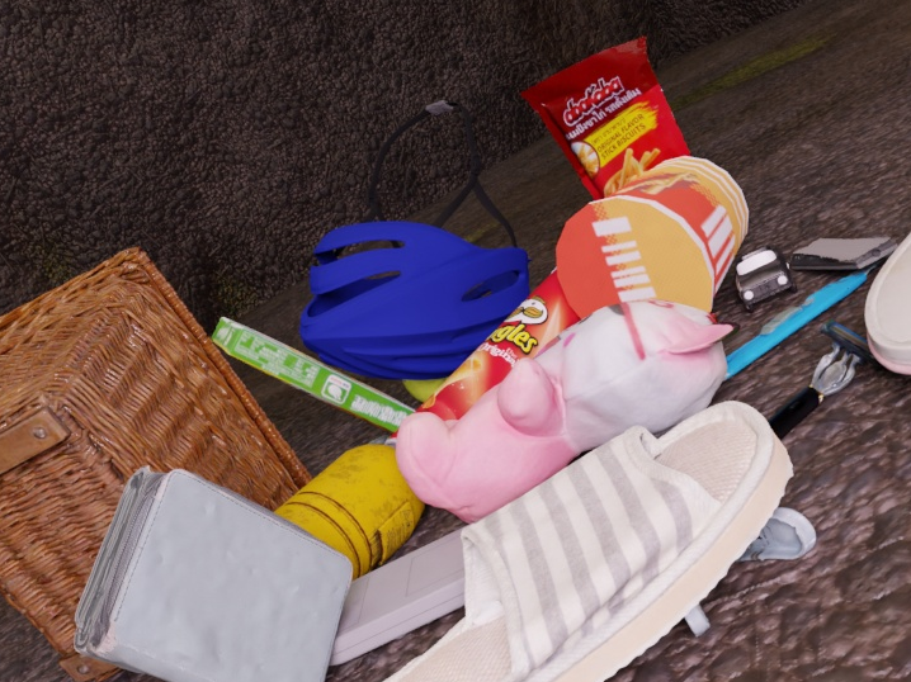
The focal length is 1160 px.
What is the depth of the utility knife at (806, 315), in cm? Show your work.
Opposite edges: (727, 371), (871, 268)
Physical size across the line of sight ≈ 11.9 cm
Size in pixels = sqrt((871 - 727)^2 + (371 - 268)^2) = 177 px
Distance from the camera = focal length * physical size / size in pixels = 1160 * 11.9 / 177 = 78.0 cm
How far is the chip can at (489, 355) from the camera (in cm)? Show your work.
Opposite edges: (557, 273), (418, 412)
Physical size across the line of sight ≈ 14.9 cm
Size in pixels = sqrt((557 - 418)^2 + (412 - 273)^2) = 197 px
Distance from the camera = focal length * physical size / size in pixels = 1160 * 14.9 / 197 = 87.7 cm
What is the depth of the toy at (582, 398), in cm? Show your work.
Opposite edges: (409, 487), (732, 327)
Physical size across the line of sight ≈ 21.9 cm
Size in pixels = sqrt((732 - 409)^2 + (487 - 327)^2) = 360 px
Distance from the camera = focal length * physical size / size in pixels = 1160 * 21.9 / 360 = 70.6 cm
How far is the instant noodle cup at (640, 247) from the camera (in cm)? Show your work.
Opposite edges: (559, 238), (744, 236)
Physical size across the line of sight ≈ 14.2 cm
Size in pixels = sqrt((744 - 559)^2 + (238 - 236)^2) = 185 px
Distance from the camera = focal length * physical size / size in pixels = 1160 * 14.2 / 185 = 89.0 cm
